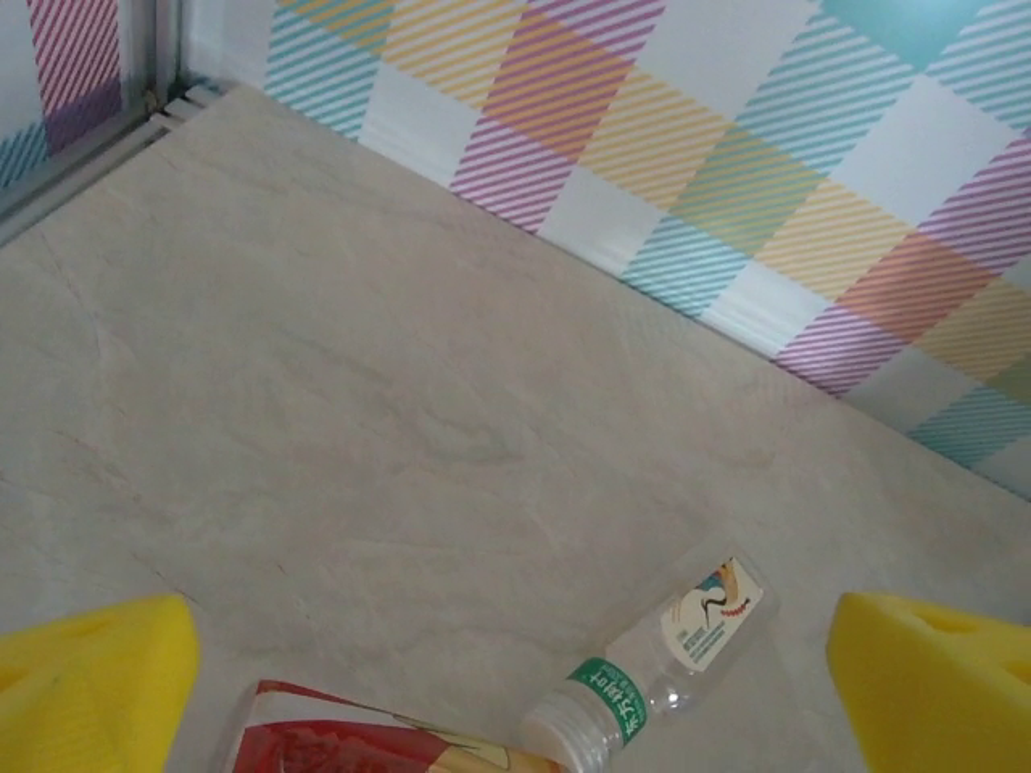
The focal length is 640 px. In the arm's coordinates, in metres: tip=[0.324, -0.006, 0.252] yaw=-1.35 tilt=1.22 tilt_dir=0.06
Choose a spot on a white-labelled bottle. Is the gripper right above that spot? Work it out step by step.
White-labelled bottle: at (664, 664)
Going straight down, the gripper lands: below the image
Offset right in the image ≈ 0.162 m
Offset up in the image ≈ 0.069 m
Image right, in the arm's axes = (cos(yaw), sin(yaw)) = (cos(-1.35), sin(-1.35)) = (0.219, -0.976)
Image up, in the arm's axes = (-sin(yaw), cos(yaw)) = (0.976, 0.219)
Move = offset right × image right + offset up × image up = 0.162 × (0.219, -0.976) + 0.069 × (0.976, 0.219) = (0.103, -0.143) m
Target = tip + move = (0.324, -0.006) + (0.103, -0.143) = (0.427, -0.149) m
Distance to move = √(0.103² + (-0.143)²) = 0.176 m
Lined up (within 0.02 m)? 0.176 ≥ 0.02, so no
